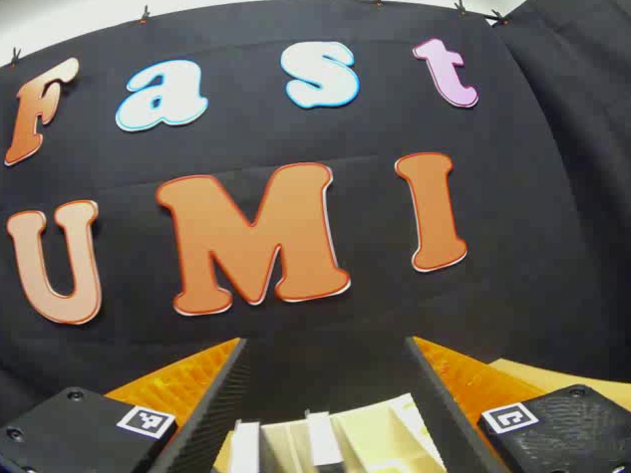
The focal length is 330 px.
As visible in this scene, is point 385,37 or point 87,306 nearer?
point 87,306

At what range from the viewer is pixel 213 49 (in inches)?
26.11

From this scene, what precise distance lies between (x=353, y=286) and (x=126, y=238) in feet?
1.643

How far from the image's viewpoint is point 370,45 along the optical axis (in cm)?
71.3

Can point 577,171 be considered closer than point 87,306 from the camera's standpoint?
No

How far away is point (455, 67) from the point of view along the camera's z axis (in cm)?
74.0

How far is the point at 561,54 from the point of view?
677 mm

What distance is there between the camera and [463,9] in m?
0.794

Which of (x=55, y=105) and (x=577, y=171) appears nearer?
(x=55, y=105)

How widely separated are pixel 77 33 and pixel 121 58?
37.8 cm

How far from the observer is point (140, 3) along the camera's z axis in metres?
0.700

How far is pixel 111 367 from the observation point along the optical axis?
597 millimetres

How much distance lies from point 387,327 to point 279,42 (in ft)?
2.744

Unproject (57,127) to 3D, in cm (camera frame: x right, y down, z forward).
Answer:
(-69.2, -29.6, 59.2)

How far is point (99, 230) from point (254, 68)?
0.575 m

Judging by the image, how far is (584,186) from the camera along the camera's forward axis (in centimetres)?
70.3

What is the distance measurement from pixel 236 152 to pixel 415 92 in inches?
18.95

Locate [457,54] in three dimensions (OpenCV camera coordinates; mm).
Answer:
(434, -613, 745)

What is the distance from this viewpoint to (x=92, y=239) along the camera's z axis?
1.951 feet

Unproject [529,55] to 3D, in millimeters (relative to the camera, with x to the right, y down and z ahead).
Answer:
(783, -710, 774)

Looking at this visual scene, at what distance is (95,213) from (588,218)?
1.326 metres
